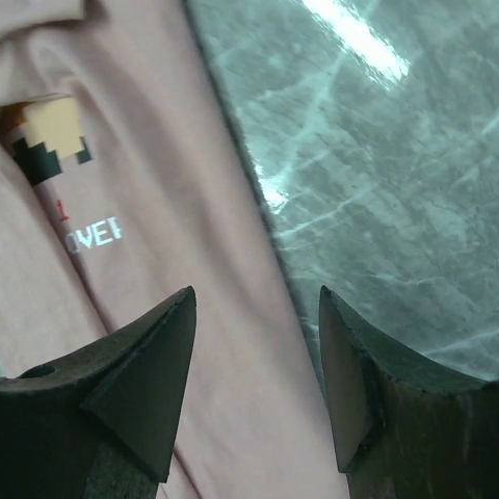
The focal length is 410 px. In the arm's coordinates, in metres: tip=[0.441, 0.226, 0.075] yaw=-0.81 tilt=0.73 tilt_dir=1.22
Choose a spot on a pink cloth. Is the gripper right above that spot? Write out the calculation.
Pink cloth: pixel (163, 176)
Where the gripper would land: (300, 262)
Gap right in the image ≈ -0.072 m
Gap up in the image ≈ 0.040 m
Image right, in the arm's axes = (cos(yaw), sin(yaw)) = (cos(-0.81), sin(-0.81)) = (0.689, -0.724)
Image up, in the arm's axes = (-sin(yaw), cos(yaw)) = (0.724, 0.689)
Move = gap right × image right + gap up × image up = -0.072 × (0.689, -0.724) + 0.040 × (0.724, 0.689) = (-0.021, 0.080) m
New position = tip + move = (0.441, 0.226) + (-0.021, 0.080) = (0.420, 0.306) m
Distance to move = √((-0.021)² + 0.080²) = 0.083 m
Lined up (within 0.02 m)? 0.083 ≥ 0.02, so no
